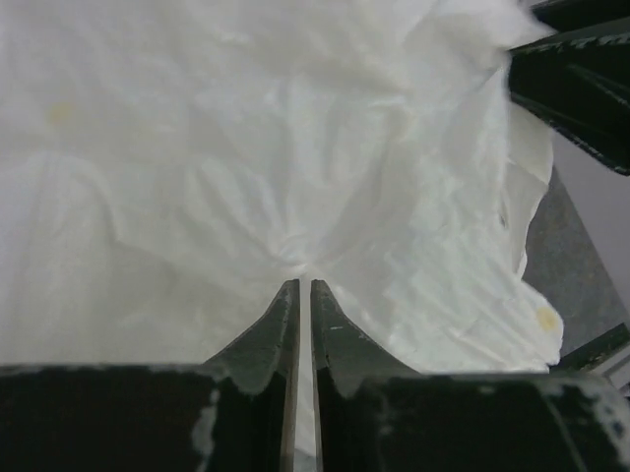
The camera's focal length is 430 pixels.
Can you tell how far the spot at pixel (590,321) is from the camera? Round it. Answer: 63 centimeters.
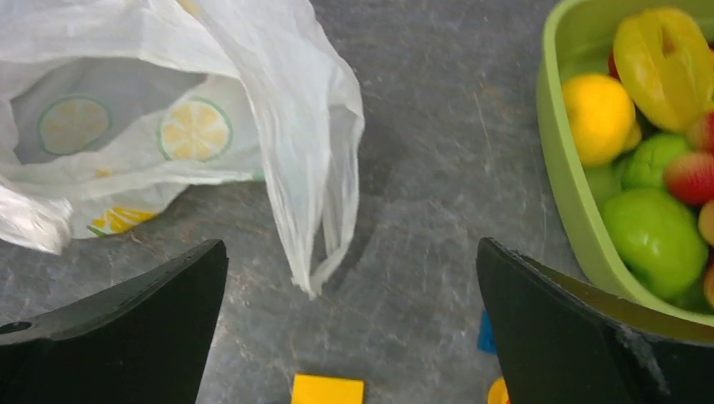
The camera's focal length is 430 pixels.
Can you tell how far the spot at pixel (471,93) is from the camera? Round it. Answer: 41 centimeters.
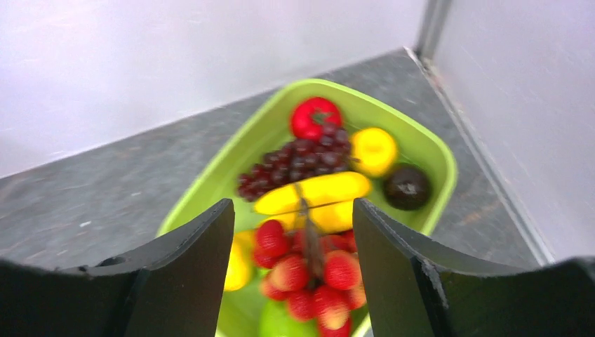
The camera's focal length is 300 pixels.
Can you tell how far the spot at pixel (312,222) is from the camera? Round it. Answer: 31 centimeters.
